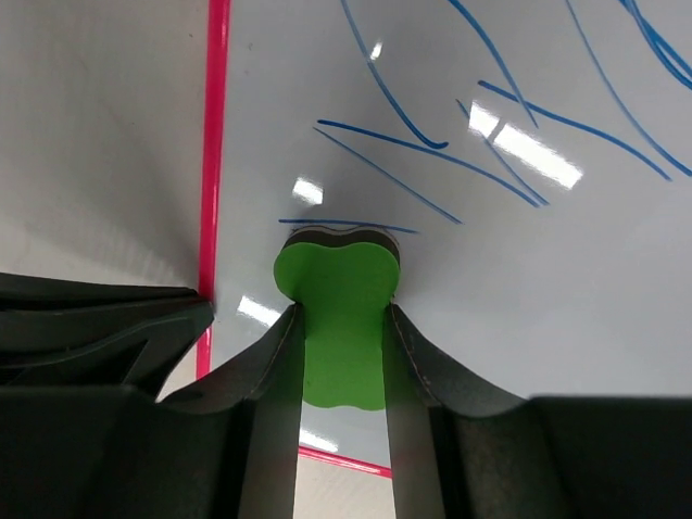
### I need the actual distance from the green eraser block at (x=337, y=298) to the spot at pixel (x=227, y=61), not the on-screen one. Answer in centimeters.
8.1 centimeters

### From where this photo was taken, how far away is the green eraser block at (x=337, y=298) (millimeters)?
143 millimeters

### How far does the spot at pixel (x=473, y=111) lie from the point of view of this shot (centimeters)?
12.5 centimeters

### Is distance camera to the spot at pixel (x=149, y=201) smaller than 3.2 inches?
no

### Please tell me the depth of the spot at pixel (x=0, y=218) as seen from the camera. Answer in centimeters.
16.5 centimeters

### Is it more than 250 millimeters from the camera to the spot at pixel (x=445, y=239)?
no

